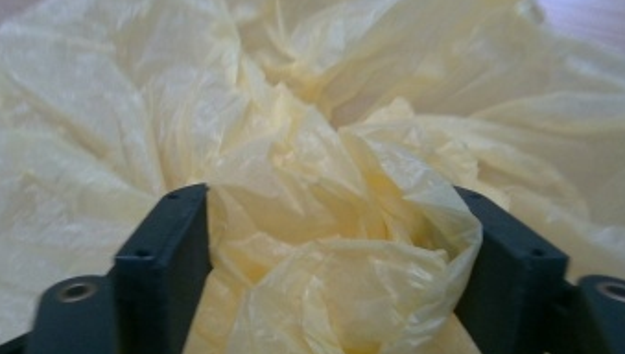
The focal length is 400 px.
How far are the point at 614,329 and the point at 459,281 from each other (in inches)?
1.19

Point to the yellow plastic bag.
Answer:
[310,150]

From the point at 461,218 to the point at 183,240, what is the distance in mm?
59

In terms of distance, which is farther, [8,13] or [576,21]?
[576,21]

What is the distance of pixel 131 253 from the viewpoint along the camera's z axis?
0.218 ft

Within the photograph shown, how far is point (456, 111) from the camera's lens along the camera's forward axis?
182 mm

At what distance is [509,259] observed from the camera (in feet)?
0.239

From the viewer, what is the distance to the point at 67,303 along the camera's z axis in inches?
2.26

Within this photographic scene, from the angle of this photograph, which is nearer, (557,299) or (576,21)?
(557,299)

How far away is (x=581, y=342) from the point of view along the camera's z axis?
6.2 centimetres

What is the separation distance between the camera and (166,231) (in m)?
0.075

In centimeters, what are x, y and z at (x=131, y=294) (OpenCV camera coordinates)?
(-3.1, 2.0, 6.6)

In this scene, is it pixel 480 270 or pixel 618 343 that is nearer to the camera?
pixel 618 343

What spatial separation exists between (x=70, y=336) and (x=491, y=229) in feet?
0.242

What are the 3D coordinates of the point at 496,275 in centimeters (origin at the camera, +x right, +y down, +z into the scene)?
(3.4, 1.9, 7.7)

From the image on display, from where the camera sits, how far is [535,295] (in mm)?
71

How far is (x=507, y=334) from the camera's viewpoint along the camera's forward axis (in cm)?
7.4
